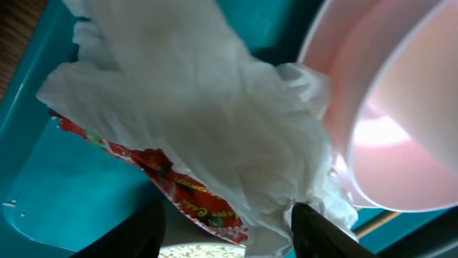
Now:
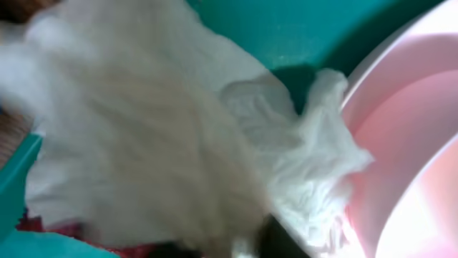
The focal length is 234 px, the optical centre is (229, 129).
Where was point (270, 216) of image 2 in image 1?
on the gripper
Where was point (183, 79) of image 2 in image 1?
out of view
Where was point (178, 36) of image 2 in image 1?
out of view
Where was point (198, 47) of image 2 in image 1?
out of view
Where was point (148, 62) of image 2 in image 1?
out of view
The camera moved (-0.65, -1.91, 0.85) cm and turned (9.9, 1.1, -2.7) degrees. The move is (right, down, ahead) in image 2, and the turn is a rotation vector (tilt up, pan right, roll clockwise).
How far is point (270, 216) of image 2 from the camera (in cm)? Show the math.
Match in image 1: it moves with the camera, so can't triangulate
Depth by eye ≈ 7.8 cm
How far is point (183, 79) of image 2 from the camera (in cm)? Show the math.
Match in image 1: out of view, so can't triangulate
Depth by eye ≈ 9.4 cm
